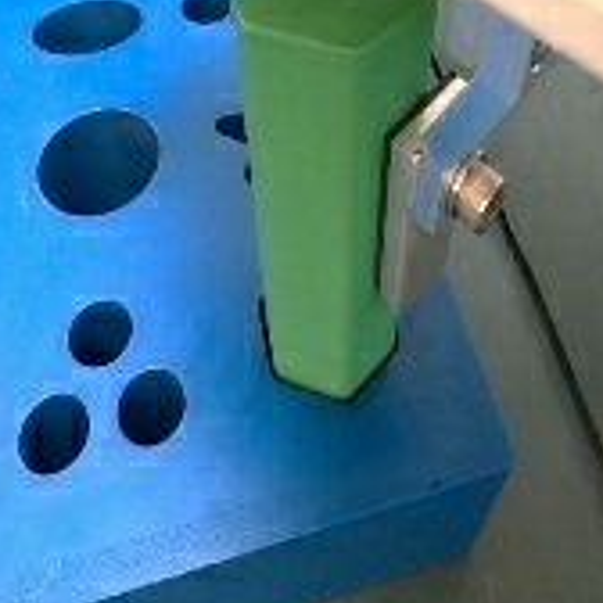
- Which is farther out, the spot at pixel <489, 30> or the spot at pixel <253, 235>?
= spot at pixel <253, 235>
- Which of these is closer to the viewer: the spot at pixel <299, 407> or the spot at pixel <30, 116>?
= spot at pixel <299, 407>
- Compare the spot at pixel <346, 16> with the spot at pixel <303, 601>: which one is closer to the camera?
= spot at pixel <346, 16>
